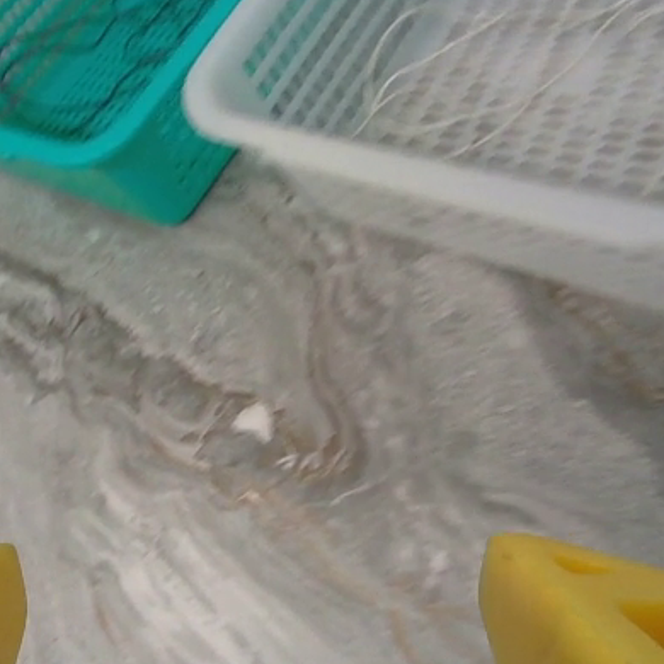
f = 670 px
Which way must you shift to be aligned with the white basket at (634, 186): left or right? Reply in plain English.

Aligning the TCP with the white basket at (634, 186) requires a shift to the right.

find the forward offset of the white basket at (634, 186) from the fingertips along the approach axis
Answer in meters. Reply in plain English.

The gripper's remaining advance to be level with the white basket at (634, 186) is 0.239 m.

